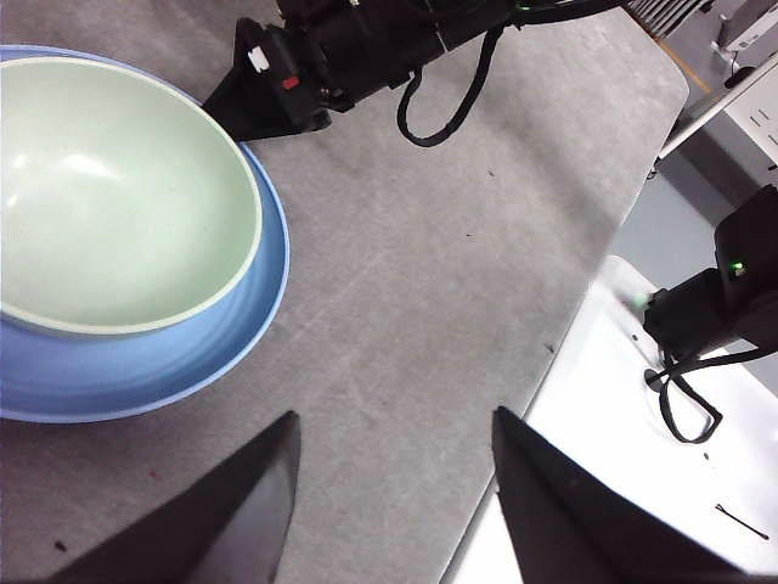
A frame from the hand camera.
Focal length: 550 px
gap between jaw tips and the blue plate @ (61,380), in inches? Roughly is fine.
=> About 7 inches
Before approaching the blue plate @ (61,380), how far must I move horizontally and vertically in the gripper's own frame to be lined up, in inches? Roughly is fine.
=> Left by 6 inches, then down by 2 inches
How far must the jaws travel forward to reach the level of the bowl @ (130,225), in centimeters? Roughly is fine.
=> About 18 centimeters
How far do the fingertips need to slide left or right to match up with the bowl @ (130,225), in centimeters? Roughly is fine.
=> Left by 14 centimeters
